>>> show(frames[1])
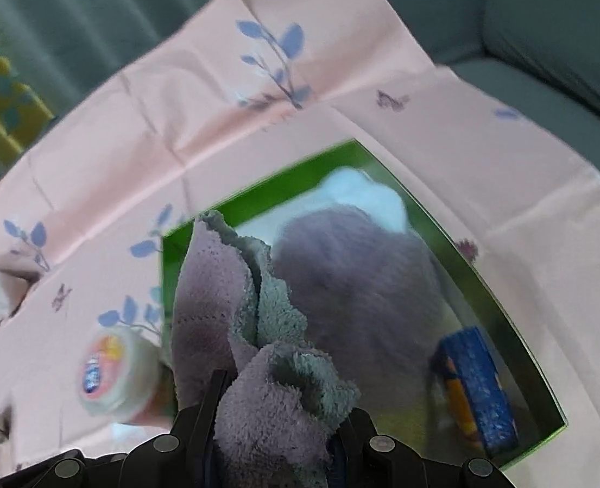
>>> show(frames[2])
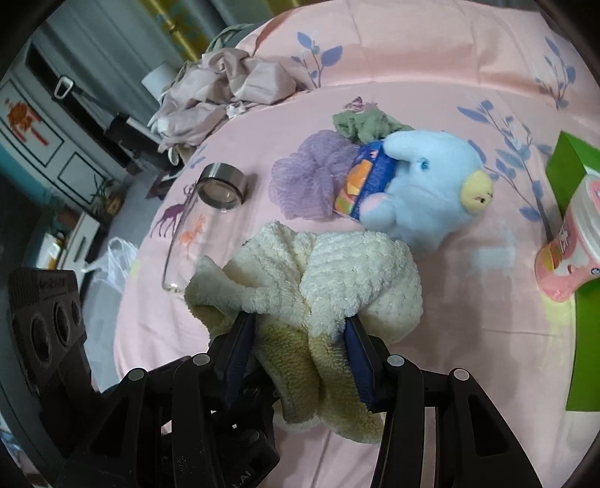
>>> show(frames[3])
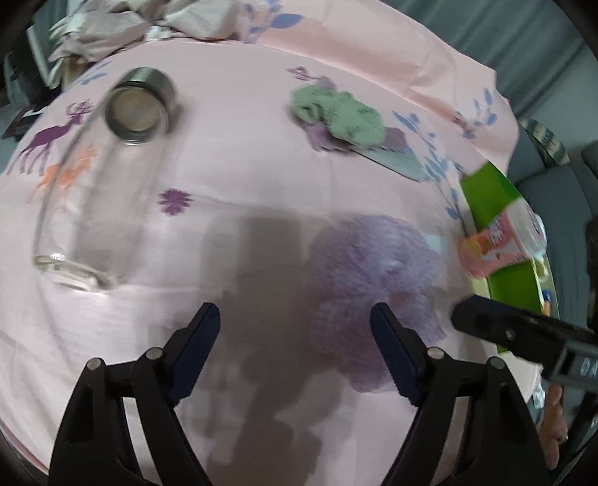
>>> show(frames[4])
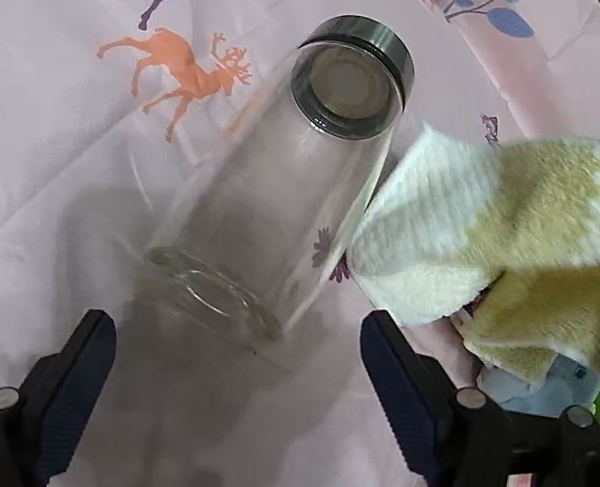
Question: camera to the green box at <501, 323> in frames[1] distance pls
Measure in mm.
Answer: 159 mm

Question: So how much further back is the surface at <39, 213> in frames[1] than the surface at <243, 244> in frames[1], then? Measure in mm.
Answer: 355 mm

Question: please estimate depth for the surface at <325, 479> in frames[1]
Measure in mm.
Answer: 78 mm

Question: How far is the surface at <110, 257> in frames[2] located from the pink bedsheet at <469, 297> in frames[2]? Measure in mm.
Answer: 977 mm

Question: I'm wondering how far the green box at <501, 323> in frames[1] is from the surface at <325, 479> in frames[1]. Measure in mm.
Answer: 135 mm

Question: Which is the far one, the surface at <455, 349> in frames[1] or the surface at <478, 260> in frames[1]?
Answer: the surface at <478, 260> in frames[1]

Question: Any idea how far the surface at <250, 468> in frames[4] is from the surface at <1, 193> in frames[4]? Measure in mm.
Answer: 155 mm

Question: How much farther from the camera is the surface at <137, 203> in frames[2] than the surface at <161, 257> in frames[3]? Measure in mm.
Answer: 1366 mm

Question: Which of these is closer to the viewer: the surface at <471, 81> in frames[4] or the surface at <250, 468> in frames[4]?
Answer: the surface at <250, 468> in frames[4]

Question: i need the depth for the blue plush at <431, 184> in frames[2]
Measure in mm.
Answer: 122 mm

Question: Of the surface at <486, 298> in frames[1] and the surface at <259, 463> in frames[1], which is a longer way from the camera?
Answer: the surface at <486, 298> in frames[1]

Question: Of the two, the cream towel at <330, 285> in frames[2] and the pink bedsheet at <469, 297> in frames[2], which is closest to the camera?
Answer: the cream towel

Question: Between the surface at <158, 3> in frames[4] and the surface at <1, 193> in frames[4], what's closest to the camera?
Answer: the surface at <1, 193> in frames[4]

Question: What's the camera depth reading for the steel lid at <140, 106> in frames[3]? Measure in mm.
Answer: 132 mm

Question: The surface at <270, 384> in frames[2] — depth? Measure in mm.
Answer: 98 mm

